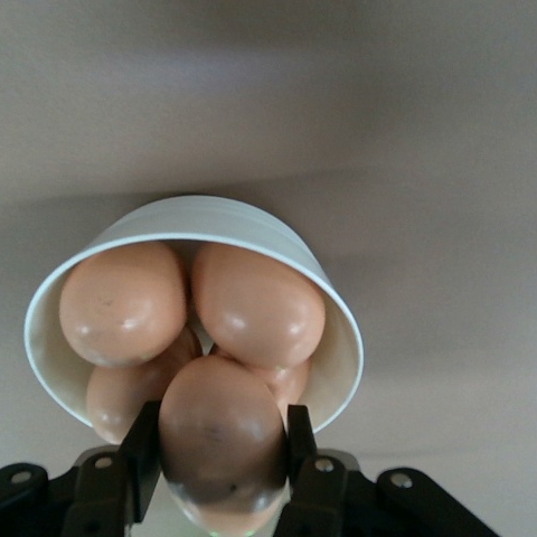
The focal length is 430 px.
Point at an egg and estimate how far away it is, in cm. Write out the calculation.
Location: (222, 440)
Edge pixels: (160, 448), (285, 444)
Size in pixels = √((285 - 160)² + (448 - 444)²) = 125 px
Physical size ≈ 3.9 cm
Depth = focal length × physical size / size in pixels = 430 × 3.9 / 125 = 13.4 cm
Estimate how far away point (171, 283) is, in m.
0.14
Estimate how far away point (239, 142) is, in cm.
15.0
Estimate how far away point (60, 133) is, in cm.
14.8
